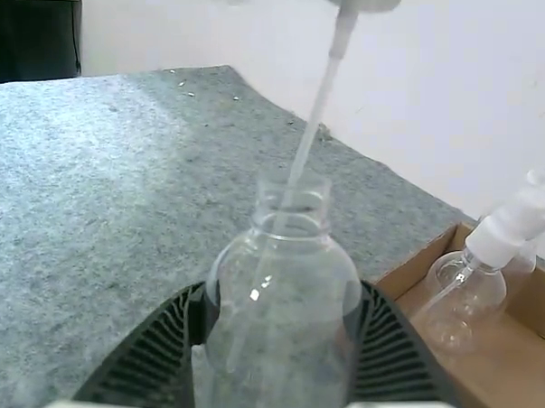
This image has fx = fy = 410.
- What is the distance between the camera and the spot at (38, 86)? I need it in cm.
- 58.6 centimetres
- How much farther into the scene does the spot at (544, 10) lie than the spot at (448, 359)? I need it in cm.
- 8.1 centimetres
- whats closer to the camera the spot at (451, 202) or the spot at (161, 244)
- The spot at (161, 244)
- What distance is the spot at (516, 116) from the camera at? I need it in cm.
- 41.2 centimetres
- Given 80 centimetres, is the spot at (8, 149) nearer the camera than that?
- Yes
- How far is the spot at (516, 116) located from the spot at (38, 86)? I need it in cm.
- 60.9 centimetres
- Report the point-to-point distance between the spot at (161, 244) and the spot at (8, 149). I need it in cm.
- 22.3 centimetres
